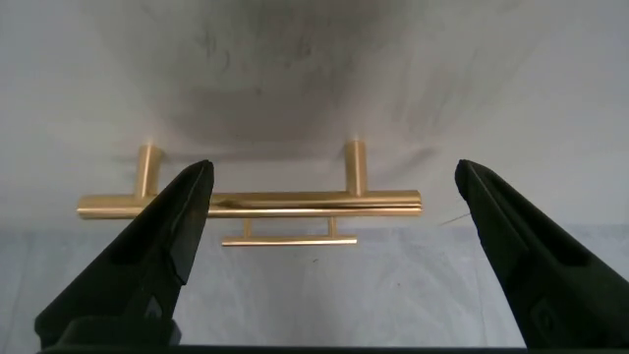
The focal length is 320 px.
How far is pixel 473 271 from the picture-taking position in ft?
1.664

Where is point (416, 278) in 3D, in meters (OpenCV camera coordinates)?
(0.164, 0.161, 0.508)

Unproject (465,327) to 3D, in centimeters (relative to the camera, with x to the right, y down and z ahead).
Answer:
(23.4, 23.1, 48.9)

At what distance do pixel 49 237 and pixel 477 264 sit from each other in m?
0.712

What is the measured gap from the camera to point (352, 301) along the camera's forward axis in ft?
1.650

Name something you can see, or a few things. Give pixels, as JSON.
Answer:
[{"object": "brass handle", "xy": [250, 205]}]

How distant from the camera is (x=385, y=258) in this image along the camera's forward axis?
0.516 metres

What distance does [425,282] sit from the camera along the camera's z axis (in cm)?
50.6

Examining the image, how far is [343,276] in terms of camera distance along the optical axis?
512 millimetres

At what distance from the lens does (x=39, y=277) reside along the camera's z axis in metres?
0.533

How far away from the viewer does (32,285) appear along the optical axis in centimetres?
53.0

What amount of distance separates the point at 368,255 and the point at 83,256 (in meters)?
0.475

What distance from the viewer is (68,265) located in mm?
535

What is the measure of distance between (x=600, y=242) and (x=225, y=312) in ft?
2.002

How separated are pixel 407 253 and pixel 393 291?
0.064 meters
